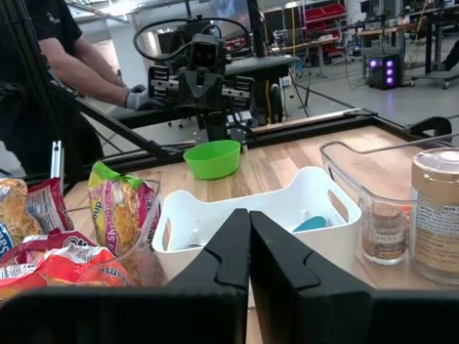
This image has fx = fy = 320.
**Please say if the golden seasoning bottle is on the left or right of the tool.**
To grasp the golden seasoning bottle, the jaws have to slide right.

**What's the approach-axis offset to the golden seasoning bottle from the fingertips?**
The golden seasoning bottle lies ahead of the gripper tips, along the gripper axis, by 137mm.

